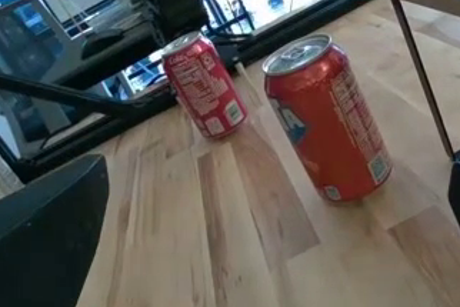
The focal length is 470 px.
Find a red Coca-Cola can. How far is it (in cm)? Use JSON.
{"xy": [312, 84], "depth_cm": 31.6}
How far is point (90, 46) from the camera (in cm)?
125.3
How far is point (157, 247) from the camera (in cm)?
43.6
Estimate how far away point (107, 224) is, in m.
0.516
